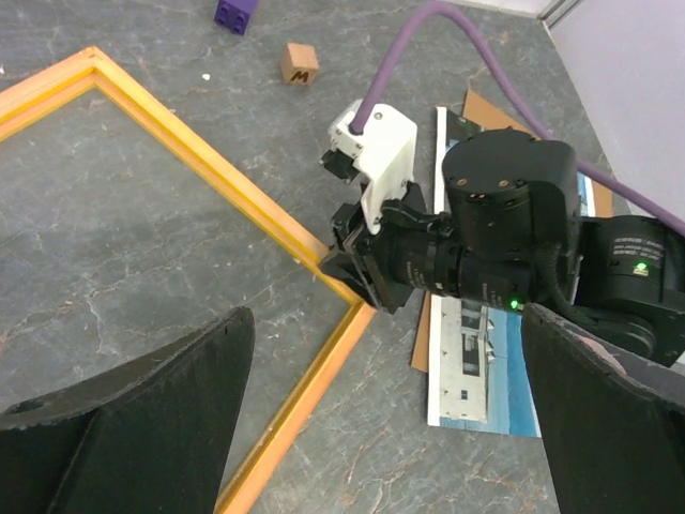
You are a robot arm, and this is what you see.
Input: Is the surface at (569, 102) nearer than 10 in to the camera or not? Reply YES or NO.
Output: NO
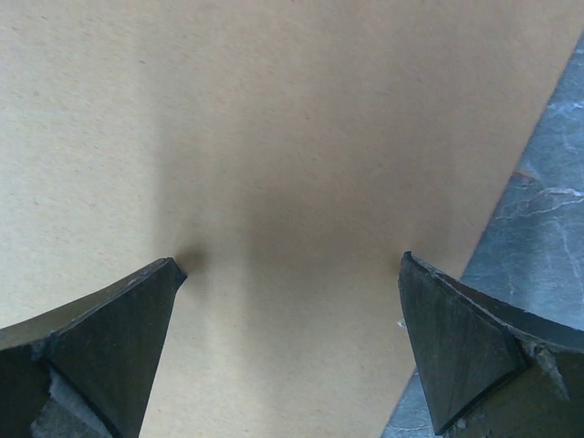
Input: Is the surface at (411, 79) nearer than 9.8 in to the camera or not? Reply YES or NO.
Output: YES
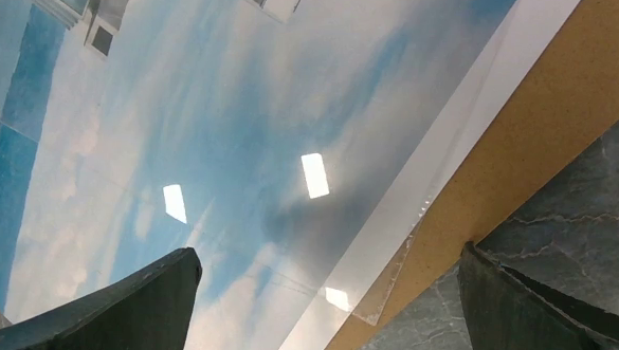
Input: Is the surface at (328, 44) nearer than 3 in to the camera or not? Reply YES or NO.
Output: NO
